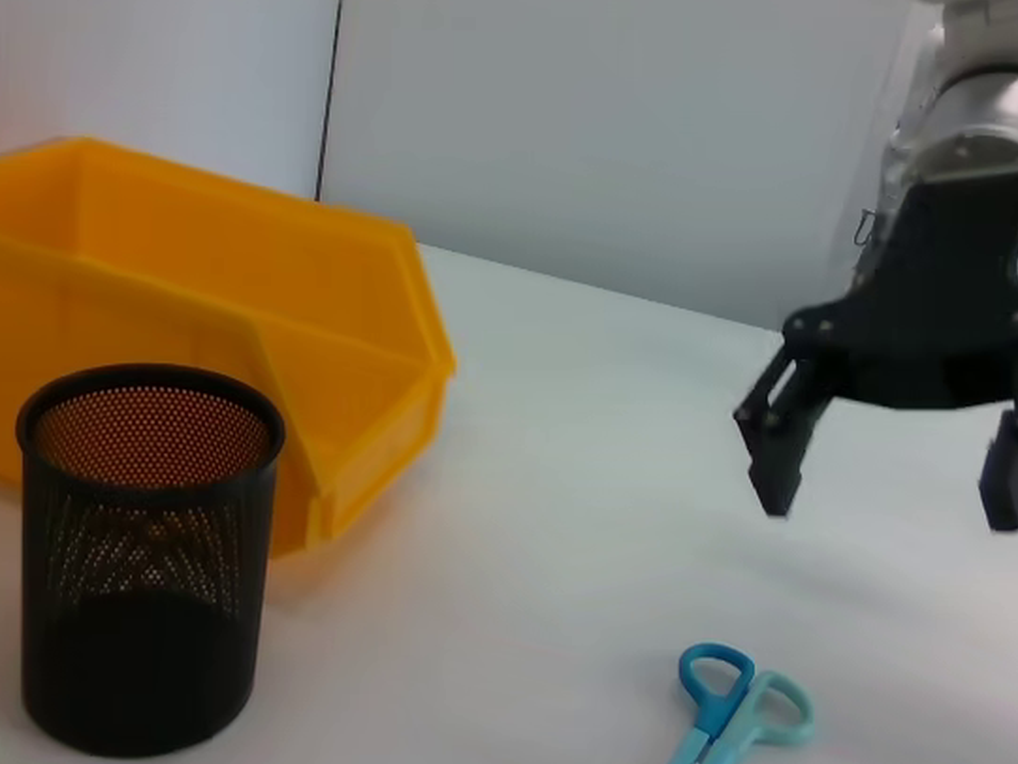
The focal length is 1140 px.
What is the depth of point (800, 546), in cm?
55.7
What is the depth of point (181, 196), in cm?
55.3
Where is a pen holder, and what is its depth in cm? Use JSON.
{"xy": [147, 586], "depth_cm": 34.7}
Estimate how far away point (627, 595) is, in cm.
49.8
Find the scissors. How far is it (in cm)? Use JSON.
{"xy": [727, 719], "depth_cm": 42.4}
